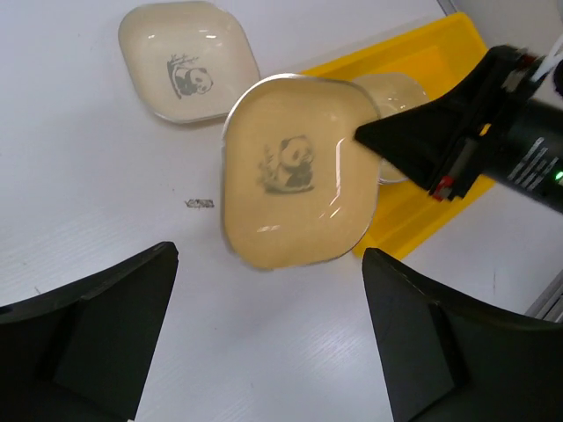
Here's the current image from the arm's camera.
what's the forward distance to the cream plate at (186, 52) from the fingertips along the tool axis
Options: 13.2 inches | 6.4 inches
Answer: 13.2 inches
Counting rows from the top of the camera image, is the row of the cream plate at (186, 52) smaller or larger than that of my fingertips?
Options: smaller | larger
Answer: smaller
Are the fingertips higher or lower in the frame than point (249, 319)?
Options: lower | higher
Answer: higher
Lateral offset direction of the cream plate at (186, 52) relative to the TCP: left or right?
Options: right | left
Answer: left
